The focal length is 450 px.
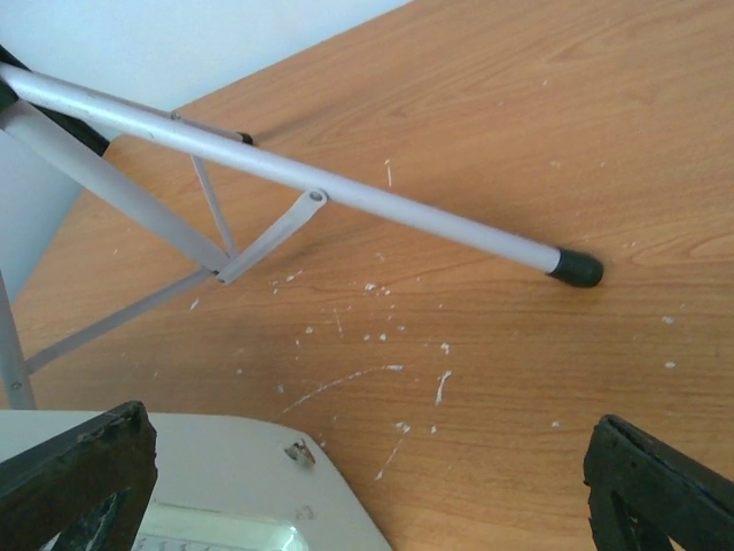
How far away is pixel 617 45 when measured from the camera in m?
0.328

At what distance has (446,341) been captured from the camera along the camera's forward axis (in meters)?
0.274

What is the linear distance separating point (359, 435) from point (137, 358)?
26.7cm

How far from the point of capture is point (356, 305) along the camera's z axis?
12.79 inches

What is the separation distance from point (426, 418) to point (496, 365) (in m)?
0.050

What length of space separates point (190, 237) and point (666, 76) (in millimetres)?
334

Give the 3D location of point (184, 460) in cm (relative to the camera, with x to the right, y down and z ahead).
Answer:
(-7.7, 7.9, 18.7)

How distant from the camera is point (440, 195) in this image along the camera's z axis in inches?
13.32

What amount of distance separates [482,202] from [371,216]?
92 mm

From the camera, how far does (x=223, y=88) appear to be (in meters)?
0.668

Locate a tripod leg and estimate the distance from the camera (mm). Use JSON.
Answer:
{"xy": [343, 189], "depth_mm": 219}

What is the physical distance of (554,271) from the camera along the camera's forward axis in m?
0.238

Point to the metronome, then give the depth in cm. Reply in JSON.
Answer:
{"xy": [195, 482], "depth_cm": 17.7}

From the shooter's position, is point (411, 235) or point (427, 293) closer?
point (427, 293)

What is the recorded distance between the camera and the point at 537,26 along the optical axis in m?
0.382

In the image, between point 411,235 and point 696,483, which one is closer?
point 696,483

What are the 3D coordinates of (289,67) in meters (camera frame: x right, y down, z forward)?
(-0.102, -0.273, 0.592)

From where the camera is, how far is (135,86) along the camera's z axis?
0.718m

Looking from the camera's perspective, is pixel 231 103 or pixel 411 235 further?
pixel 231 103
